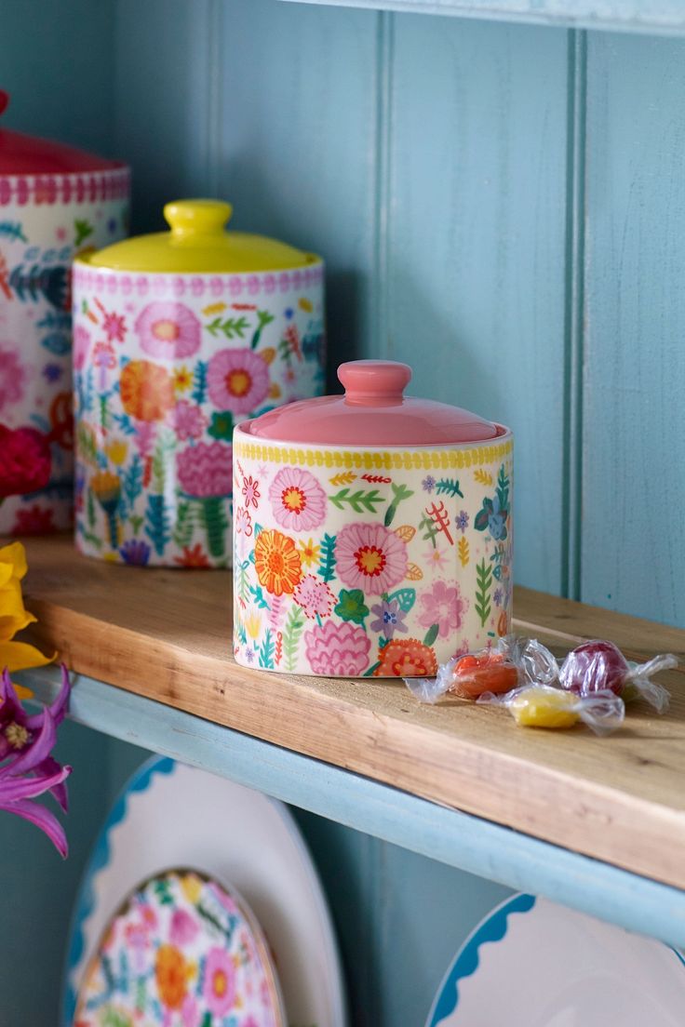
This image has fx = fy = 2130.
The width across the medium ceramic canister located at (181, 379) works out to 4 inches.
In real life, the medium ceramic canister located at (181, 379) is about 6 inches long.
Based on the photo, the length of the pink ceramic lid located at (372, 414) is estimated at 4 inches.
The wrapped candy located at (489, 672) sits 31 inches from the camera.
